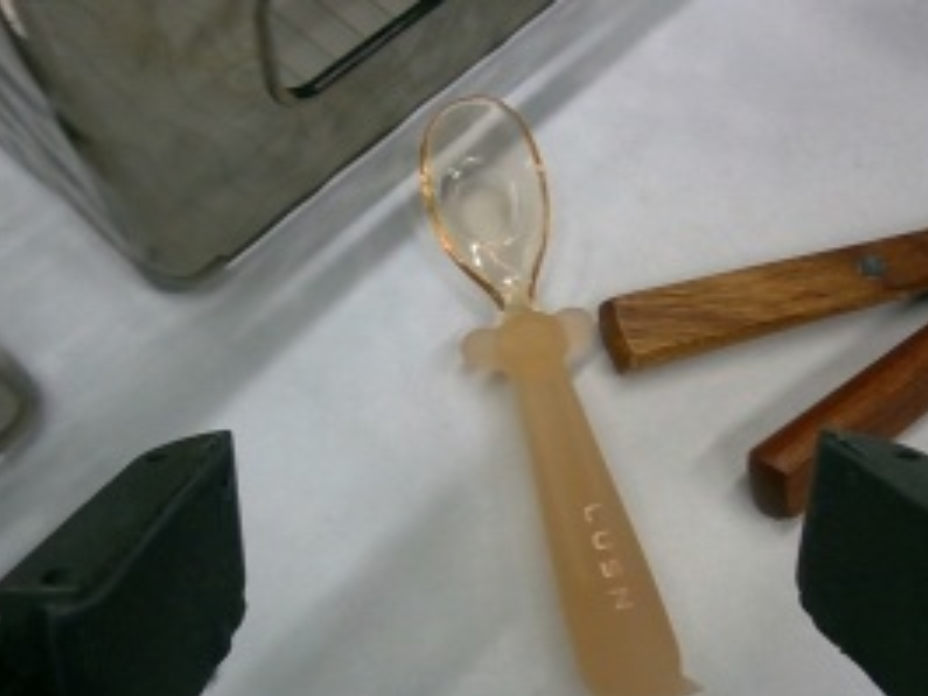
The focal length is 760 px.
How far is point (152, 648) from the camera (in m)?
0.074
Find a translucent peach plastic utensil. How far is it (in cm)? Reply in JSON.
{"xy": [485, 194], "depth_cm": 17.9}
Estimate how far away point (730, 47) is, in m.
0.203
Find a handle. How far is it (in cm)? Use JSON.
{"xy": [670, 323], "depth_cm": 15.9}
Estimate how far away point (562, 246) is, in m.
0.176
